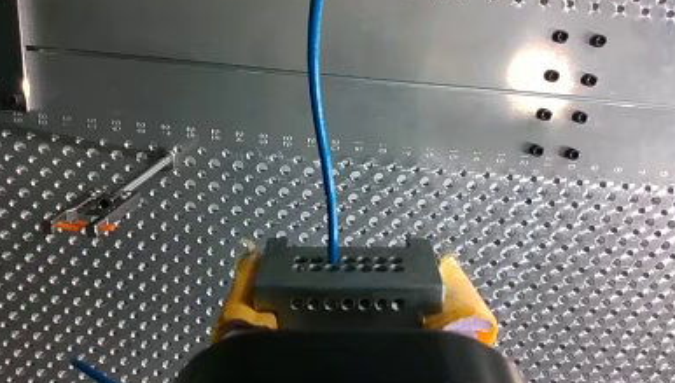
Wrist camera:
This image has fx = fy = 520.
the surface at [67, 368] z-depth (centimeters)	50.2
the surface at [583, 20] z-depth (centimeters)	41.2
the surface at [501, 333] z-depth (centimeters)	49.2
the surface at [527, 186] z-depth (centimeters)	45.0
